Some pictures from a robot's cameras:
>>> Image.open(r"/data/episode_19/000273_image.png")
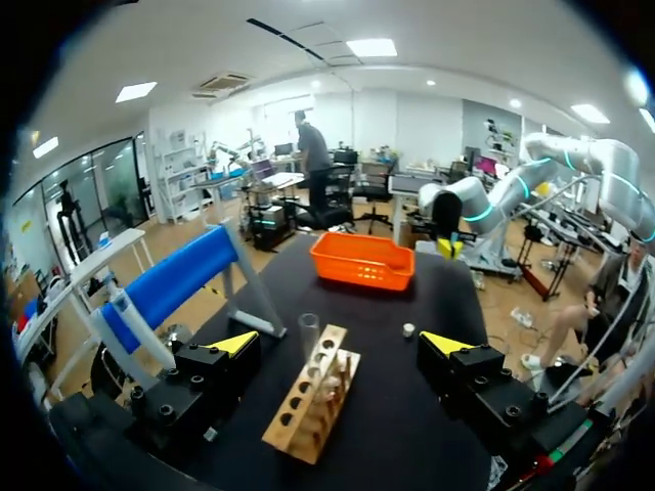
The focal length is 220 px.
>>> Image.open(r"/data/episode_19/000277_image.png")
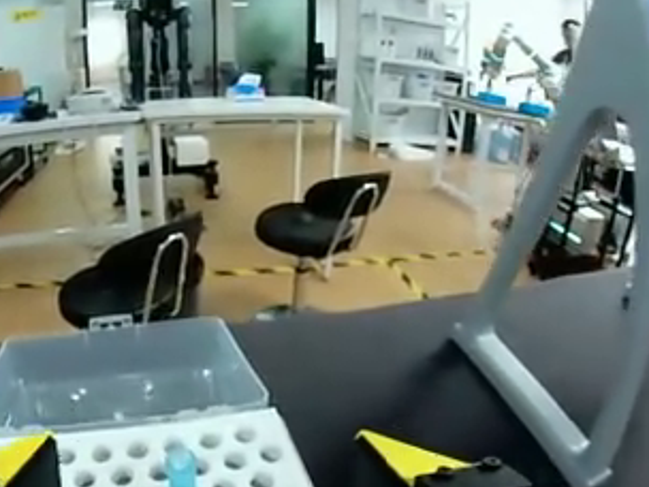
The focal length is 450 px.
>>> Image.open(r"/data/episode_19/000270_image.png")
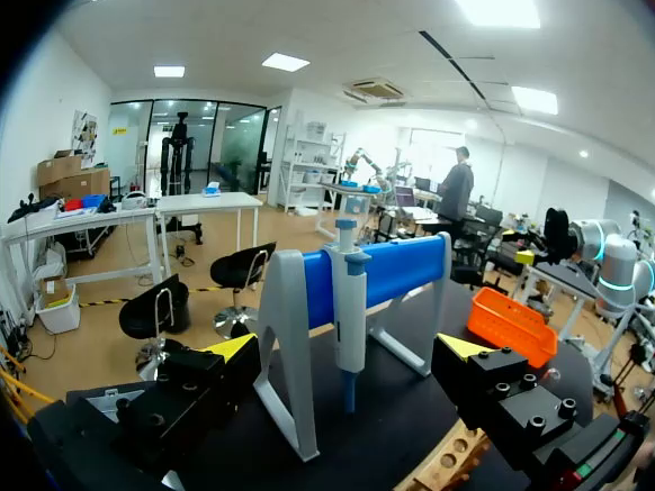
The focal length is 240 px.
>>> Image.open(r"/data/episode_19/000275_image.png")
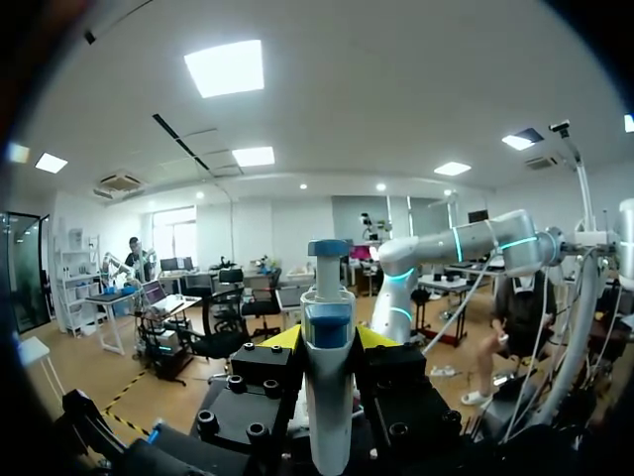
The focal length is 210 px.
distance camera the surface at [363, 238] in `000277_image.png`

Roughly 2.52 meters.

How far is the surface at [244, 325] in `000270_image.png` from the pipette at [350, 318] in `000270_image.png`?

Approximately 1.50 meters.

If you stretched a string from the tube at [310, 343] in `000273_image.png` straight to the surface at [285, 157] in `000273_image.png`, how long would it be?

Somewhere around 6.08 meters.

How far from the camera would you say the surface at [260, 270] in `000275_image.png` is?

The surface at [260, 270] in `000275_image.png` sits about 3.98 meters away.

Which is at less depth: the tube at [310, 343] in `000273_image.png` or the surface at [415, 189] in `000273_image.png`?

The tube at [310, 343] in `000273_image.png` is the nearer one.

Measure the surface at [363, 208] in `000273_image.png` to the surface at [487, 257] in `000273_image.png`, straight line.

Around 2.12 meters, point to point.

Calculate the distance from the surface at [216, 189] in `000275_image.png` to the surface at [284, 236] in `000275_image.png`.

I'd say 2.09 meters.

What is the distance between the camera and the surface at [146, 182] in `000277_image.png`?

The depth is 3.06 meters.

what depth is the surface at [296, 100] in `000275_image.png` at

Its depth is about 1.68 meters.

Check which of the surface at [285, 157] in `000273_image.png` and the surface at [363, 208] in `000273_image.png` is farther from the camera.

The surface at [285, 157] in `000273_image.png`, by depth.

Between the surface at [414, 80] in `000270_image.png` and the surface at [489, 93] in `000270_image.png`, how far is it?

Close to 1.11 meters.

